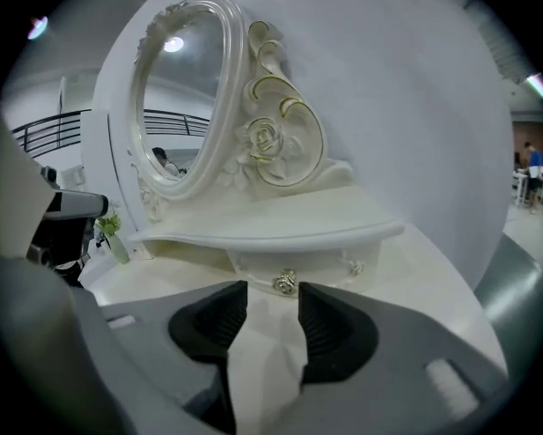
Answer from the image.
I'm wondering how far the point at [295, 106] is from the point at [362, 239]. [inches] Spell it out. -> eight inches
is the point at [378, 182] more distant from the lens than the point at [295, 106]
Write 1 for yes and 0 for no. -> 1
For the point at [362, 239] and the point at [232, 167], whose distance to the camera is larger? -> the point at [232, 167]
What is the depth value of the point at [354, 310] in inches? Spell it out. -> two inches
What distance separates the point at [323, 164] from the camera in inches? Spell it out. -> seven inches
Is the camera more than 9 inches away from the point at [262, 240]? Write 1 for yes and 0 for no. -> 0
